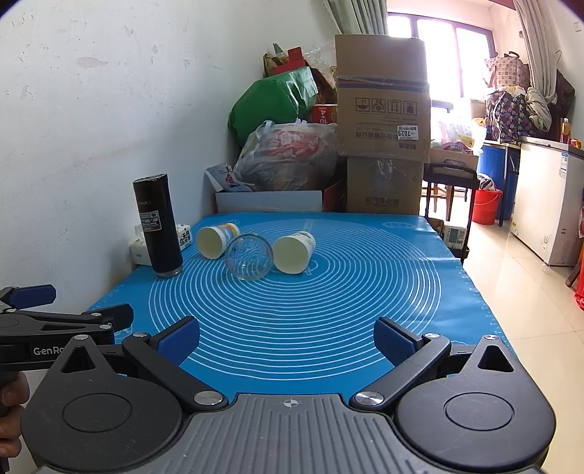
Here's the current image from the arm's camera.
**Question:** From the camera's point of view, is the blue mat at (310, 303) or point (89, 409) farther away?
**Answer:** the blue mat at (310, 303)

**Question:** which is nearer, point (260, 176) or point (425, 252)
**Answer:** point (425, 252)

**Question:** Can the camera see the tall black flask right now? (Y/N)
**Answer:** Y

